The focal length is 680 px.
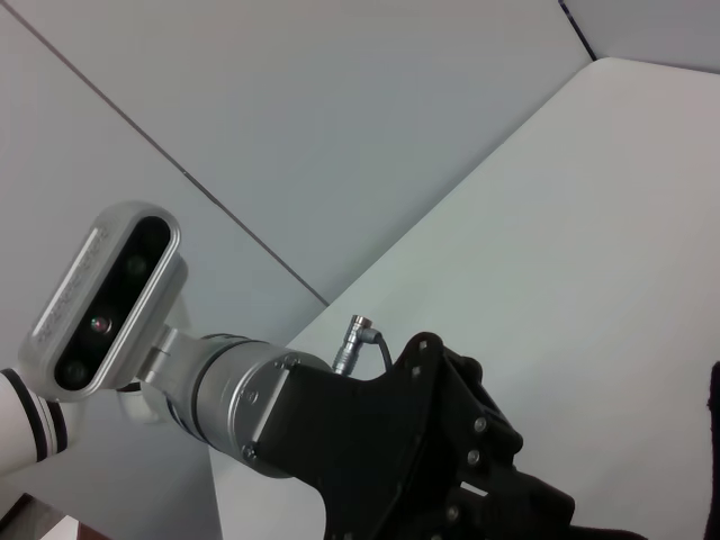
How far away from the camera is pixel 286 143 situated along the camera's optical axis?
69.7 centimetres

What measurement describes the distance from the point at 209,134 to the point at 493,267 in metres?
0.303

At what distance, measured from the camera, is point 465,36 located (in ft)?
2.316

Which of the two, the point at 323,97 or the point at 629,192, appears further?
the point at 323,97

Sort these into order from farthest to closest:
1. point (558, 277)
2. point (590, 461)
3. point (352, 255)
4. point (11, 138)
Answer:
point (352, 255) > point (11, 138) > point (558, 277) > point (590, 461)

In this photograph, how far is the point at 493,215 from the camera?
661mm

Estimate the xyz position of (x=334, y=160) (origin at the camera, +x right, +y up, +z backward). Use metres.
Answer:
(-0.035, 0.118, -0.720)

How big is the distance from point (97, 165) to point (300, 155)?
196 millimetres

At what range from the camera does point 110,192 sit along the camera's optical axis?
2.180ft

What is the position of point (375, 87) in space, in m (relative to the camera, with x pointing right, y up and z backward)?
(0.008, 0.190, -0.701)

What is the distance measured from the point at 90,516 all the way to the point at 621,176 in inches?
27.37

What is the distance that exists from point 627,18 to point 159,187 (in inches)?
18.83

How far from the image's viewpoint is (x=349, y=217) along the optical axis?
2.468ft

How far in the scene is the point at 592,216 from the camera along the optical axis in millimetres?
565

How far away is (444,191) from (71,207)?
390 millimetres

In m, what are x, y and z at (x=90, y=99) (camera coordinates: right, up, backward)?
(-0.252, 0.157, -0.626)

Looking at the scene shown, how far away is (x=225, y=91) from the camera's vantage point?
25.93 inches

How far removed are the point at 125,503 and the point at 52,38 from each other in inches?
20.72

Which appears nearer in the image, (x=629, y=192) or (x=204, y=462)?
(x=629, y=192)

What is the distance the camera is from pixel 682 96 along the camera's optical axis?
59.6 cm

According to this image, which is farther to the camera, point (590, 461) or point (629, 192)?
point (629, 192)

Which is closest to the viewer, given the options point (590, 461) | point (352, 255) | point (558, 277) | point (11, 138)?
point (590, 461)

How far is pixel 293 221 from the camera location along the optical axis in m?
0.734
